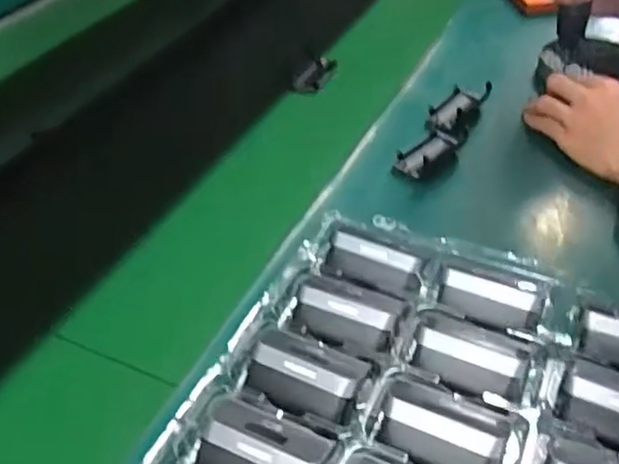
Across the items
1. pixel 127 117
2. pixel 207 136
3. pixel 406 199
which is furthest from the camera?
pixel 207 136

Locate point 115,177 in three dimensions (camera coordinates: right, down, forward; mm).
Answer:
(-283, -80, 941)

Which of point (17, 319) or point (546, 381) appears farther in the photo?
point (17, 319)

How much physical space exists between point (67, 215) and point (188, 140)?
23.3cm

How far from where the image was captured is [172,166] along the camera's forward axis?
101.0 centimetres

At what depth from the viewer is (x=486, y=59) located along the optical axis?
0.794m

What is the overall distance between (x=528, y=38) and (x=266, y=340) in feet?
2.028

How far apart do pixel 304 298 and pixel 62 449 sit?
248 millimetres

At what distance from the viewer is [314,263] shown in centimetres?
49.6

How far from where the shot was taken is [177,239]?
61.5 cm

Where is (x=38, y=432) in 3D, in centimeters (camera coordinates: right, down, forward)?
(-21.2, 15.7, 50.6)

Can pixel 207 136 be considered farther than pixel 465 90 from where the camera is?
Yes

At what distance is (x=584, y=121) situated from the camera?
2.036ft

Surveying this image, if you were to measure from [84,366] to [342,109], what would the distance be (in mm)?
382

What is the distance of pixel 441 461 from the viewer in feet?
1.189

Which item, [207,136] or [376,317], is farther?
[207,136]

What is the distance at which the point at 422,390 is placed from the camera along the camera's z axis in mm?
399

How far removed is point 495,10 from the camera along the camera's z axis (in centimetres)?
91.4

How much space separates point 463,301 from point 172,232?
290 mm

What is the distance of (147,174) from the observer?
38.68 inches

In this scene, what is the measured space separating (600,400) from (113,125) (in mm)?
749

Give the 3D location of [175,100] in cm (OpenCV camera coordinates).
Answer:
(-20.6, -20.2, 99.2)

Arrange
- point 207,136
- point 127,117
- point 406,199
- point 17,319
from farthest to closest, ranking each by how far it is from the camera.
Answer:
1. point 207,136
2. point 127,117
3. point 17,319
4. point 406,199
